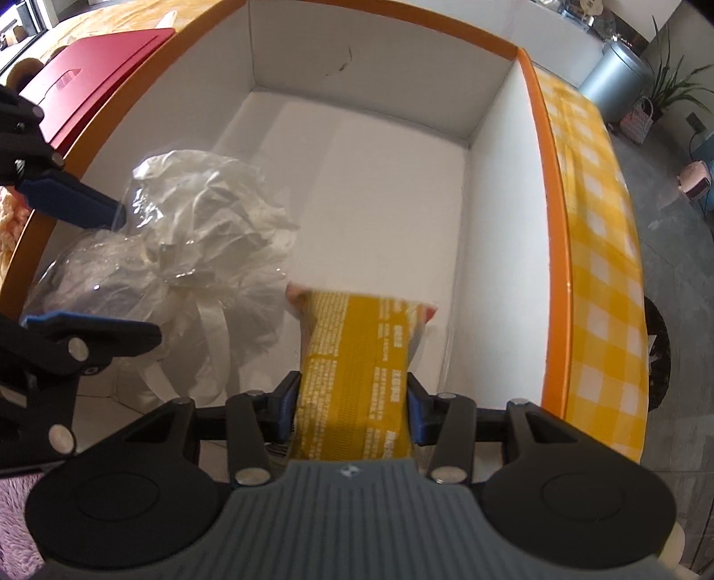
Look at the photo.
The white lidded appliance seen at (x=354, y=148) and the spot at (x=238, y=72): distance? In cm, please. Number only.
can't see any white lidded appliance

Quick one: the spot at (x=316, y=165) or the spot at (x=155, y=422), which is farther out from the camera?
spot at (x=316, y=165)

